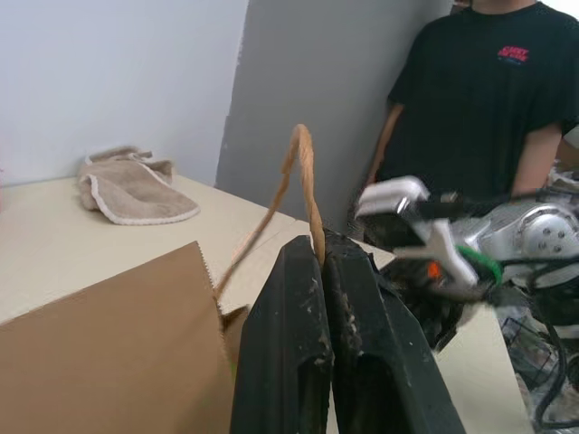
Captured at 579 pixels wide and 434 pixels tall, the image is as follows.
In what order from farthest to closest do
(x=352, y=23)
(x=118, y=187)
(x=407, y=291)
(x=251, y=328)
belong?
(x=352, y=23)
(x=118, y=187)
(x=407, y=291)
(x=251, y=328)

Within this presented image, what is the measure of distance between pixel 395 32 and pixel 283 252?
0.991 metres

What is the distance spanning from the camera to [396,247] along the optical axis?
239 millimetres

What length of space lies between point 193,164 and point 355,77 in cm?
48.8

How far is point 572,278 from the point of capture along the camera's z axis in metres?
0.271

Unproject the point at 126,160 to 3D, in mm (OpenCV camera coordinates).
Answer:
(-294, -106, 638)

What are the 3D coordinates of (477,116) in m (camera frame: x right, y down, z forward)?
(0.460, -0.254, 0.865)

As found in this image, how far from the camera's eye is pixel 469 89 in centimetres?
86.3

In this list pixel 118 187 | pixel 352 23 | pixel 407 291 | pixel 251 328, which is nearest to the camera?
pixel 251 328

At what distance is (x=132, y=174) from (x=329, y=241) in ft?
2.045

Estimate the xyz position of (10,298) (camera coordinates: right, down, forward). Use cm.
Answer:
(-27.7, 7.9, 34.8)

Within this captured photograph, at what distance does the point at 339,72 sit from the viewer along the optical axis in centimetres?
92.8

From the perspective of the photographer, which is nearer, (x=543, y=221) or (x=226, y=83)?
(x=543, y=221)

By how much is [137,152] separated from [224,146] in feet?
1.151

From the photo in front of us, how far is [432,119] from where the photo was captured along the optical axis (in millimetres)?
887

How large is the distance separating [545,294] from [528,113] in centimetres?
72.7

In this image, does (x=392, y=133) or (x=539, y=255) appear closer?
(x=539, y=255)

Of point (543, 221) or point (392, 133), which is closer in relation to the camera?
point (543, 221)

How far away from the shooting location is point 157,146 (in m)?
0.814

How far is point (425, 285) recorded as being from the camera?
23.7 centimetres

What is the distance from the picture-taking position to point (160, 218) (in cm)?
57.4

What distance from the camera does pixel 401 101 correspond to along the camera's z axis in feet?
3.022

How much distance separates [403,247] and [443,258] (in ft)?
0.083
